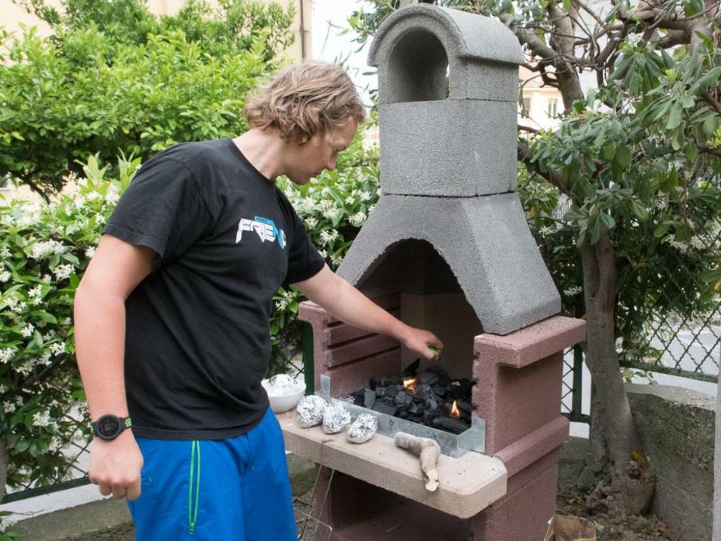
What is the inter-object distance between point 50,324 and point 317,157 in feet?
4.90

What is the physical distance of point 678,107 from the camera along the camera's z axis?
76.6 inches

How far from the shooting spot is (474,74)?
2.53m

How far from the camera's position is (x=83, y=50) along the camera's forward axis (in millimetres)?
6623

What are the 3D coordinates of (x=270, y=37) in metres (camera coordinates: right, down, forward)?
(-1.08, -2.82, 8.73)

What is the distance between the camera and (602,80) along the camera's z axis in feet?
10.8

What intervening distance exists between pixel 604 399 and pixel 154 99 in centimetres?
427

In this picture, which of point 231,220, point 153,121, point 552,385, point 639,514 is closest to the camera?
point 231,220

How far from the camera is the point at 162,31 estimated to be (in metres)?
8.20

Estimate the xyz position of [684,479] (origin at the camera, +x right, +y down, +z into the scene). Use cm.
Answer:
(152, 98, 318)

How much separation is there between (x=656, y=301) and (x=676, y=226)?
0.61 meters

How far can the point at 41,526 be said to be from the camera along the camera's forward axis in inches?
135

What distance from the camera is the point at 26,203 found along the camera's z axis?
3147 millimetres

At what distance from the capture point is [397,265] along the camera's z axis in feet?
10.7

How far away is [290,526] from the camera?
2.45m

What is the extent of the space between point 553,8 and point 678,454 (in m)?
2.19

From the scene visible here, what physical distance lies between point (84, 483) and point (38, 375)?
27.8 inches

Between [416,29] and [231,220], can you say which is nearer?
[231,220]

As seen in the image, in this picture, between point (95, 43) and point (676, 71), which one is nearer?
point (676, 71)

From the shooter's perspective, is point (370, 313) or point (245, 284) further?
point (370, 313)

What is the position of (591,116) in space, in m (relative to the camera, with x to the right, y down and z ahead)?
(0.85, -0.57, 2.56)

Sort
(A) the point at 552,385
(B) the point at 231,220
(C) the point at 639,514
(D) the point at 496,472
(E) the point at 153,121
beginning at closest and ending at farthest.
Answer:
(B) the point at 231,220
(D) the point at 496,472
(A) the point at 552,385
(C) the point at 639,514
(E) the point at 153,121

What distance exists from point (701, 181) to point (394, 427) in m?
1.88
